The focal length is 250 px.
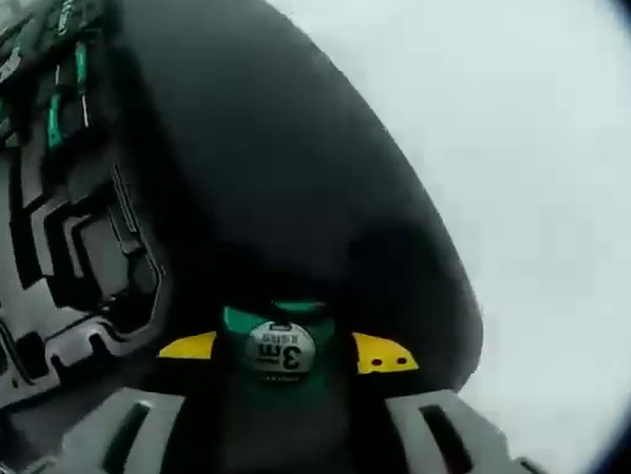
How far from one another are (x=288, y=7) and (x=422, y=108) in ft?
0.678

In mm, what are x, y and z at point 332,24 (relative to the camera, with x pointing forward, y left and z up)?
(224, -30, 258)

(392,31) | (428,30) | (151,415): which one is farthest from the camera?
(392,31)

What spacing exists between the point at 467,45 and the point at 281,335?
289 millimetres

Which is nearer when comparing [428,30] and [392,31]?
[428,30]

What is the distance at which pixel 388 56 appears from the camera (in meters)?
0.230

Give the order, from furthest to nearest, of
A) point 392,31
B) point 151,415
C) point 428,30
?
point 392,31
point 428,30
point 151,415

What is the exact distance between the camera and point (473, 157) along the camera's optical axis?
8.66 inches

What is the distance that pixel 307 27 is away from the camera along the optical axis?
0.206m

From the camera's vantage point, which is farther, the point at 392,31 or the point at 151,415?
the point at 392,31

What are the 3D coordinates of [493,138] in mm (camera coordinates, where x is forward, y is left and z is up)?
(194, -186, 95)

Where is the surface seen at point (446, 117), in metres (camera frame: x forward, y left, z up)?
(0.227, -0.149, 0.128)

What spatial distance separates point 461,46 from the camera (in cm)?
16.3

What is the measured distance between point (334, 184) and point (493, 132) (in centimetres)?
19.4

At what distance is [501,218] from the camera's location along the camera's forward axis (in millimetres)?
216

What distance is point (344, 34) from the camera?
0.726ft

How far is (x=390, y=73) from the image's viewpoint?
8.62 inches

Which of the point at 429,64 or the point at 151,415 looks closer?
the point at 151,415

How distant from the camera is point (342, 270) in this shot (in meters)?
0.129

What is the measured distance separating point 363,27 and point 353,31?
2.2 cm

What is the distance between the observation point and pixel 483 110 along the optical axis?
186 millimetres

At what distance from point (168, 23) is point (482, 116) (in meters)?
0.312

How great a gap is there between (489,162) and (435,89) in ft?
0.324
